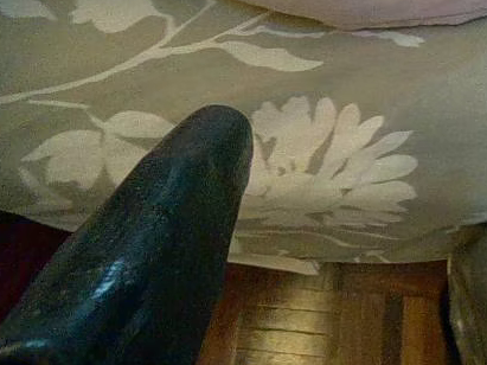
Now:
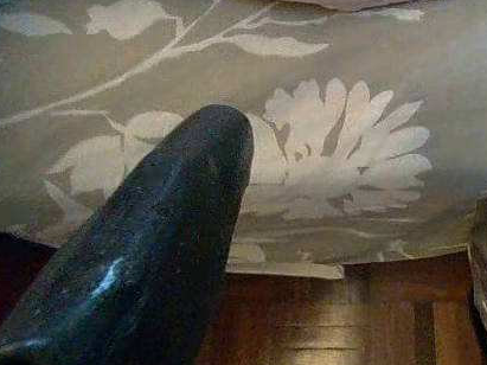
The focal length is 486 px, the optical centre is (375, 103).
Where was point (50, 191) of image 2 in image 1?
[24, 177]
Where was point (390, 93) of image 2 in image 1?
[381, 118]
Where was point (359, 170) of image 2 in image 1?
[342, 191]
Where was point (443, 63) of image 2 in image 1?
[439, 94]
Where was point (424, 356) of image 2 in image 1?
[390, 347]
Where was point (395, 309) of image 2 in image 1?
[366, 300]
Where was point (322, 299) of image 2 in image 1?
[295, 284]
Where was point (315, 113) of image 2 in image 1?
[303, 130]
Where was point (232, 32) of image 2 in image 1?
[225, 38]
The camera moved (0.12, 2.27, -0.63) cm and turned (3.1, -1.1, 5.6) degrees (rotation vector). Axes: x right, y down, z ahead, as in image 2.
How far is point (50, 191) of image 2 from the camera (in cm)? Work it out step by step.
Match in image 1: (24, 177)
Lens distortion: too large to triangulate
Depth ~ 25.3 cm
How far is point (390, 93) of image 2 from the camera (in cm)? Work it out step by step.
Match in image 1: (381, 118)
Lens distortion: small
Without the rotation = (381, 118) rotated by (-3.1, 1.1, -5.6) degrees = (393, 143)
Disparity in y = 143 - 93 = 50 px
Pixels from centre = 143 - 103 = 40 px
Depth = (focal length * move down - pixels from centre * move ahead) / disparity = (486 * 2.27 - 40 * (-0.63)) / 50 = (1103.22 - (-25.2)) / 50 = 1128.42 / 50 = 22.6 cm
